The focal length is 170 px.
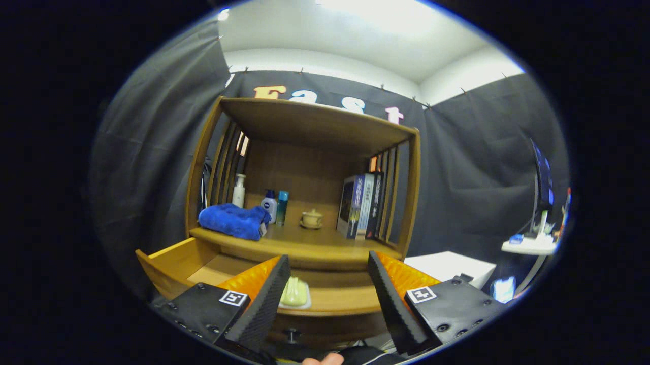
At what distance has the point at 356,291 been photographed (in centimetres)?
33.6

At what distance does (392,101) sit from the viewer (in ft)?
4.330

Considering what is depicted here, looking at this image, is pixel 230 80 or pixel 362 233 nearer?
pixel 362 233

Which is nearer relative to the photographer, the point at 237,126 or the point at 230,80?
the point at 237,126

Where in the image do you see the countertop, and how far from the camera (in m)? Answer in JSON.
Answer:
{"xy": [304, 241], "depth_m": 0.457}

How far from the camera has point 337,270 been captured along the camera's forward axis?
44.7cm

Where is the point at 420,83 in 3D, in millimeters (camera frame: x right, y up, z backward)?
(1343, 1775, -1659)

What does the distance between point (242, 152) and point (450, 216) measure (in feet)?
4.466

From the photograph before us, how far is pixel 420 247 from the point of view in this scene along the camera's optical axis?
1134 mm

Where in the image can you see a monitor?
(543,177)

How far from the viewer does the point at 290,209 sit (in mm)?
699

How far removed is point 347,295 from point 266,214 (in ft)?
1.177

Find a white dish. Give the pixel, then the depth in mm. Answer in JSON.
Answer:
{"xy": [303, 306], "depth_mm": 248}

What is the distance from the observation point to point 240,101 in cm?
34.0

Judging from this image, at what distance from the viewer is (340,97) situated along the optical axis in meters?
1.207

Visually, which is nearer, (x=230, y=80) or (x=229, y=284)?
(x=229, y=284)

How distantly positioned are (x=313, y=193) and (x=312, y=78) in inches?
48.97

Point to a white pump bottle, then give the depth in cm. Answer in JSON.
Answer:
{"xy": [238, 190], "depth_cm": 56.9}

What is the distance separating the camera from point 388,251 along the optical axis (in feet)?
1.352

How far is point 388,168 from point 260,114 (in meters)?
0.465

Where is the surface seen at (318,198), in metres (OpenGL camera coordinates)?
(-0.044, -0.049, -0.719)

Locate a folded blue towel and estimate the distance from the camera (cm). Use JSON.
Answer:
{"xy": [233, 220], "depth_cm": 35.9}

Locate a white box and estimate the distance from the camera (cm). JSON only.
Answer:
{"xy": [452, 266], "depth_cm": 48.8}
